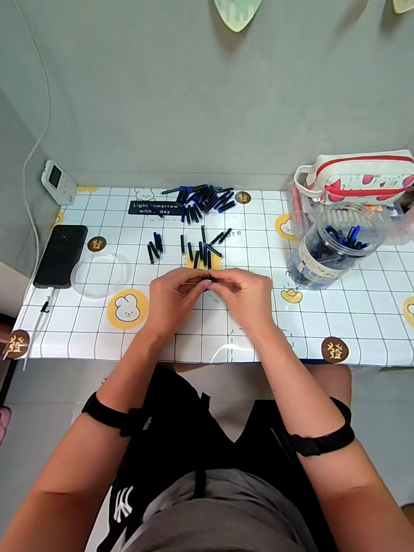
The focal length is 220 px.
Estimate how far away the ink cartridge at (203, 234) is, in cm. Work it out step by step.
Edge pixels: (202, 225), (204, 243)
Physical span ≈ 4.2 cm
Span in pixels = sqrt((204 - 202)^2 + (243 - 225)^2) = 18 px
Distance = focal length * physical span / span in pixels = 220 * 4.2 / 18 = 51.3 cm
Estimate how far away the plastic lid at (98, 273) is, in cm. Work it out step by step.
Edge pixels: (70, 276), (127, 276)
Physical span ≈ 11.7 cm
Span in pixels = 127 - 70 = 57 px
Distance = focal length * physical span / span in pixels = 220 * 11.7 / 57 = 45.2 cm
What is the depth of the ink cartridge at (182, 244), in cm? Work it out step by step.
Edge pixels: (181, 234), (183, 254)
Physical span ≈ 4.5 cm
Span in pixels = sqrt((183 - 181)^2 + (254 - 234)^2) = 20 px
Distance = focal length * physical span / span in pixels = 220 * 4.5 / 20 = 49.5 cm
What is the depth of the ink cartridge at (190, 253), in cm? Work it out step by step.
Edge pixels: (188, 242), (192, 261)
Physical span ≈ 4.3 cm
Span in pixels = sqrt((192 - 188)^2 + (261 - 242)^2) = 19 px
Distance = focal length * physical span / span in pixels = 220 * 4.3 / 19 = 49.8 cm
